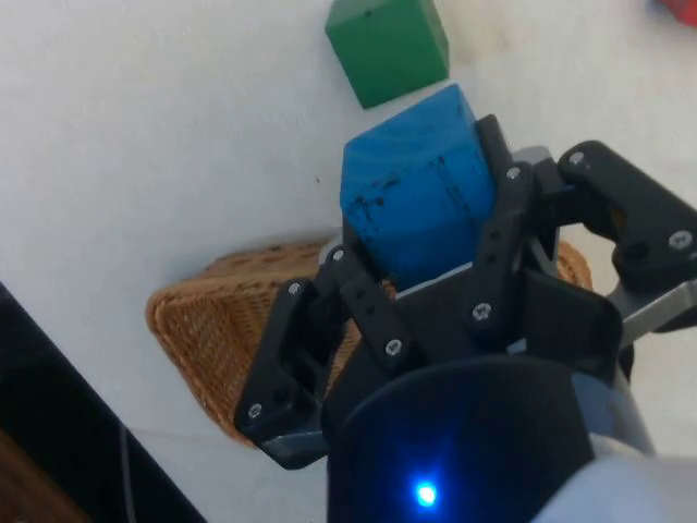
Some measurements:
further back: the green cube at (x=389, y=46) or the basket at (x=214, y=332)	The basket.
the point at (x=39, y=174) or the point at (x=215, y=484) nearer camera	The point at (x=39, y=174).
the point at (x=220, y=217) distance from viewpoint	484 mm.
depth order the point at (x=188, y=392) vs the point at (x=511, y=24) - farther	The point at (x=188, y=392).
viewer distance to the point at (x=523, y=71)	392 mm.
